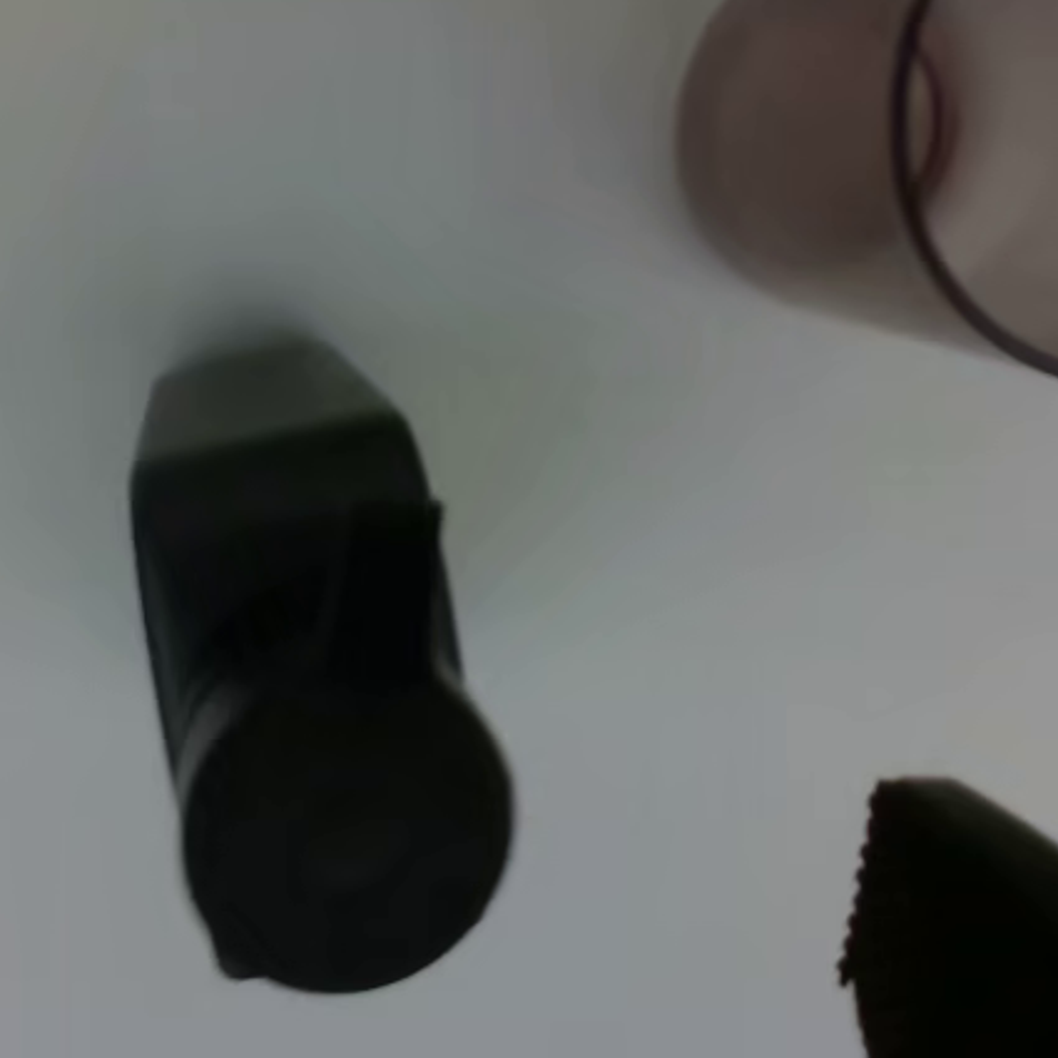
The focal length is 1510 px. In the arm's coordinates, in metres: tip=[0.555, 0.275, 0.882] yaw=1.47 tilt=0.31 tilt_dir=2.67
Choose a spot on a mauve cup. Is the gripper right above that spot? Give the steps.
Mauve cup: at (892, 105)
Where the gripper would land: (359, 825)
Gap right in the image ≈ 0.064 m
Gap up in the image ≈ 0.064 m
Image right, in the arm's axes = (cos(yaw), sin(yaw)) = (cos(1.47), sin(1.47)) = (0.101, 0.995)
Image up, in the arm's axes = (-sin(yaw), cos(yaw)) = (-0.995, 0.101)
Move = gap right × image right + gap up × image up = 0.064 × (0.101, 0.995) + 0.064 × (-0.995, 0.101) = (-0.057, 0.070) m
Goal = tip + move = (0.555, 0.275) + (-0.057, 0.070) = (0.498, 0.345) m
Distance to move = √((-0.057)² + 0.070²) = 0.090 m
Lined up (within 0.02 m)? 0.090 ≥ 0.02, so no
